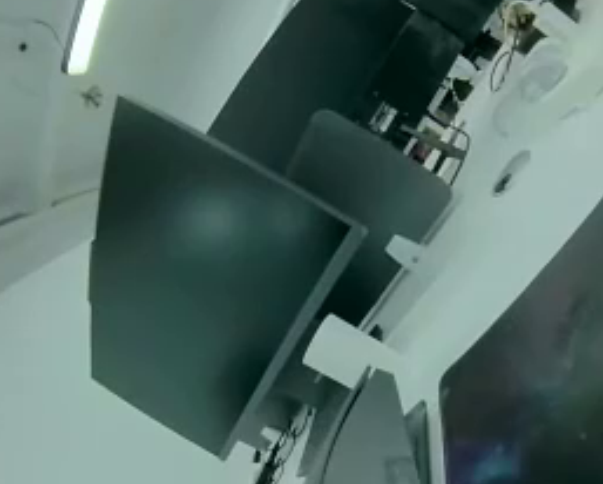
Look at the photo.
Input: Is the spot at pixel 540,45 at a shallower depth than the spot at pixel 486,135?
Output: yes
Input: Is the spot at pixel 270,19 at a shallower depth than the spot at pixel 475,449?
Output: no
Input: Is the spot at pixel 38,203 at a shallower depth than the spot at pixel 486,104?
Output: no
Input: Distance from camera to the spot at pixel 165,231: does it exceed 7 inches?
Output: yes
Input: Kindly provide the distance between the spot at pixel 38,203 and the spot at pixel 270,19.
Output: 97.2 inches
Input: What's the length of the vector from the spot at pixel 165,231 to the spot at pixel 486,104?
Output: 26.8 inches
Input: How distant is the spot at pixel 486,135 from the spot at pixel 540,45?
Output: 9.8 inches
